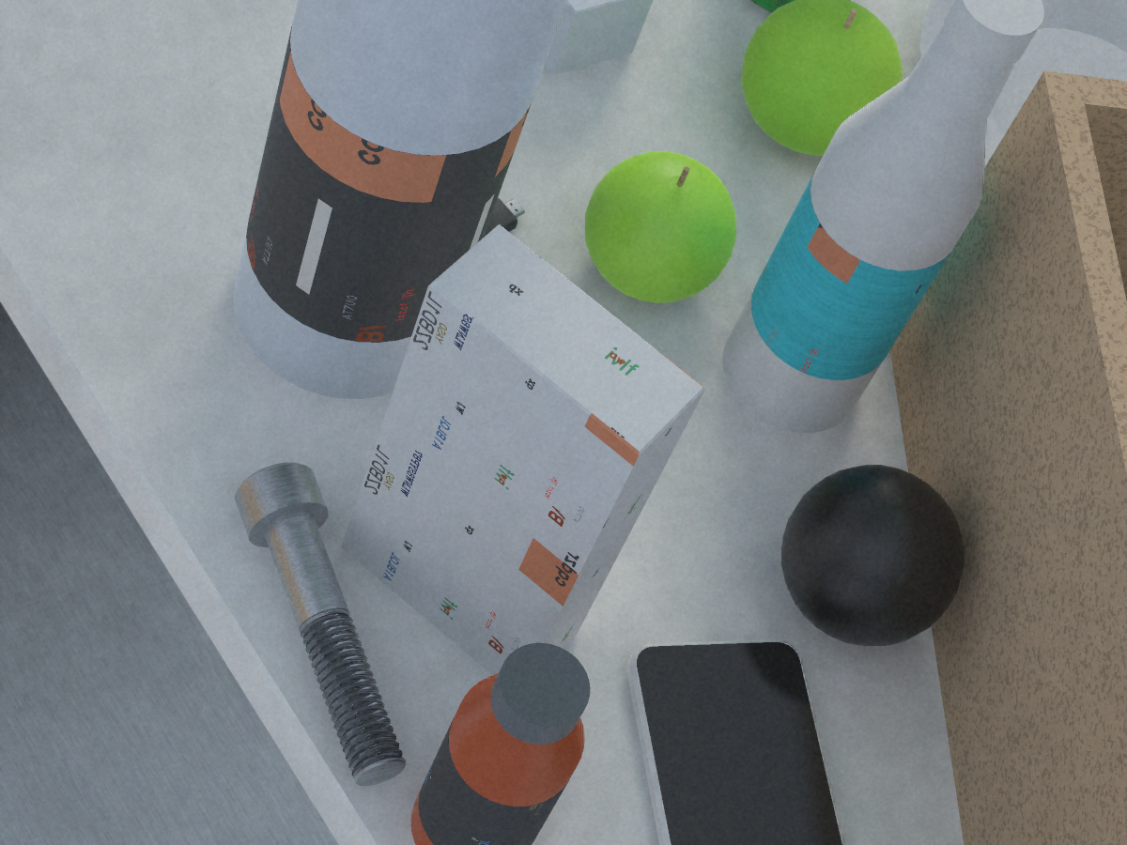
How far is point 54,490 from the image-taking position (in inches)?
70.20

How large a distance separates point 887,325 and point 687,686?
16.0 centimetres

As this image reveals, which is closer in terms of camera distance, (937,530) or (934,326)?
(937,530)

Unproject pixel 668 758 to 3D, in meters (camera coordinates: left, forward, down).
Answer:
(-0.039, 0.907, 0.124)

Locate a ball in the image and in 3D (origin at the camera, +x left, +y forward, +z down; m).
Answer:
(872, 555), at (-0.114, 0.911, 0.049)

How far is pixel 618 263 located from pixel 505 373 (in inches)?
8.33

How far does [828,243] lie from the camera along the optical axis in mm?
922

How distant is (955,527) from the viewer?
931 mm

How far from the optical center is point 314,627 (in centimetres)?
88.6

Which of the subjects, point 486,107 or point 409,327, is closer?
point 486,107

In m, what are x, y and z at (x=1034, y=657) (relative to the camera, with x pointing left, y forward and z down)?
(-0.168, 0.880, 0.084)

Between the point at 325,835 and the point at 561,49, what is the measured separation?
2.562 feet

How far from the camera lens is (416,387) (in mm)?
831

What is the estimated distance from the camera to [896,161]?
0.89 metres

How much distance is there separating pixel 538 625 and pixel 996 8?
0.27 m

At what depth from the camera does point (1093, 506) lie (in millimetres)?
844

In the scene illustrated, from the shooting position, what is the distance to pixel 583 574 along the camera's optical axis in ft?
2.78

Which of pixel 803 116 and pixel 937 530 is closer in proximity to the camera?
pixel 937 530
